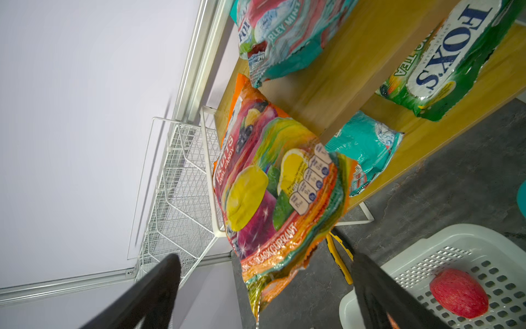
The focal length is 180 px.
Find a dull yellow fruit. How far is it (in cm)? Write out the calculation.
Position in the image: (249, 186)
Edge pixels: (230, 224), (260, 168)
Apparent span = √((260 − 230)² + (224 − 168)²) = 64 px
True span ≈ 4.9 cm
Distance from the camera = focal length × true span / apparent span = 180 × 4.9 / 64 = 13.8 cm
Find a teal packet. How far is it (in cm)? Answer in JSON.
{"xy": [366, 141], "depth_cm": 23.8}
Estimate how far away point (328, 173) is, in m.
0.094
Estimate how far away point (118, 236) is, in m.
0.551
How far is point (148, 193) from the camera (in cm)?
46.0
